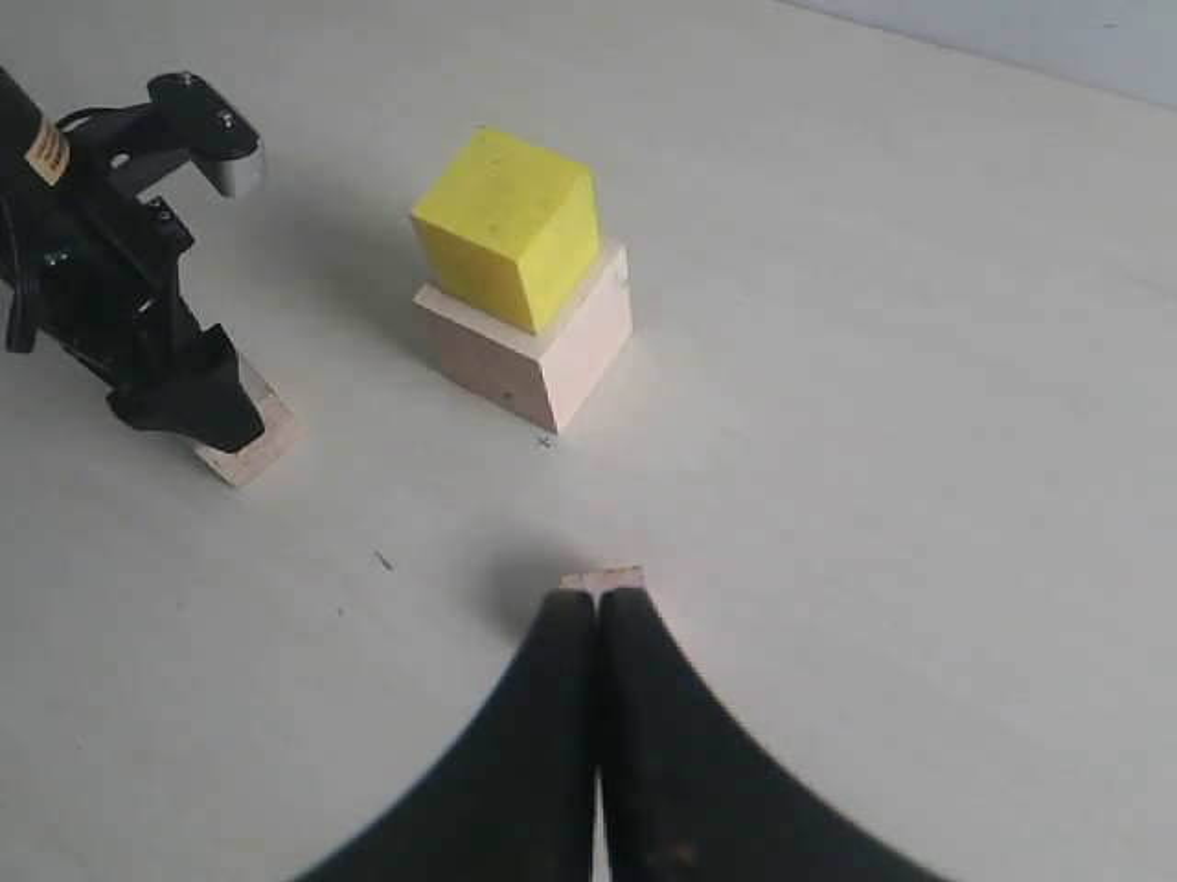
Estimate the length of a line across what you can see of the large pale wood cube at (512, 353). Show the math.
Real size ~ 11.1 cm
Edges: (441, 370), (631, 325)
Size in pixels = sqrt((631 - 441)**2 + (370 - 325)**2) = 195 px
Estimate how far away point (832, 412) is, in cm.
49.6
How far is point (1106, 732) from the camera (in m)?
0.408
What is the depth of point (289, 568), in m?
0.481
